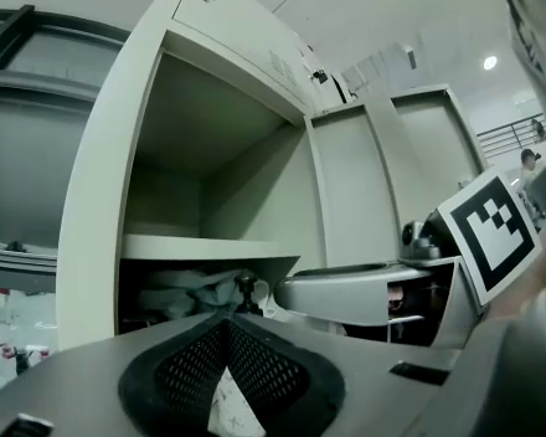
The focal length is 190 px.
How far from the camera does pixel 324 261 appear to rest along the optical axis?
0.271m

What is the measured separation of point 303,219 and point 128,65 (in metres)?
0.289

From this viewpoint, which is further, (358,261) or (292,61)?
(292,61)

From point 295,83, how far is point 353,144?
159 mm

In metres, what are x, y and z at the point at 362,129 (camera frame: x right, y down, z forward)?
(0.140, -0.132, 0.268)

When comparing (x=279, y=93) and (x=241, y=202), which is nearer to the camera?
(x=279, y=93)

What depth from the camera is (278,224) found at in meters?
0.340

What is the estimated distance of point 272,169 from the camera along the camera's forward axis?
1.198 ft

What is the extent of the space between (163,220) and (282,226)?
0.338m

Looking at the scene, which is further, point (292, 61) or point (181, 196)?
point (181, 196)

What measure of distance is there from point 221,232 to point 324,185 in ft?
0.949

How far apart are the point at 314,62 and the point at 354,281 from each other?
25.51 inches

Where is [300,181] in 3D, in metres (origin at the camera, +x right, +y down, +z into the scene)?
(0.048, -0.061, 0.318)

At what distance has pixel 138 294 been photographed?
247 mm

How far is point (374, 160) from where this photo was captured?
257 millimetres

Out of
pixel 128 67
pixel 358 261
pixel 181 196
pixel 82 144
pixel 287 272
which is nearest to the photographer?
pixel 82 144

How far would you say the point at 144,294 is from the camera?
0.250m

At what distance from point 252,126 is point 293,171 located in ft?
0.392

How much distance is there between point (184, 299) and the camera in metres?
0.281

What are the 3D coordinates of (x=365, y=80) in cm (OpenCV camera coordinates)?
(246.7, -338.2, 403.3)

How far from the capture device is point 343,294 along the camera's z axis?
10.6cm

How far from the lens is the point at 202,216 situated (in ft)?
1.749

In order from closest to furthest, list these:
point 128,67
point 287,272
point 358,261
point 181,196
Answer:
point 128,67 → point 358,261 → point 287,272 → point 181,196
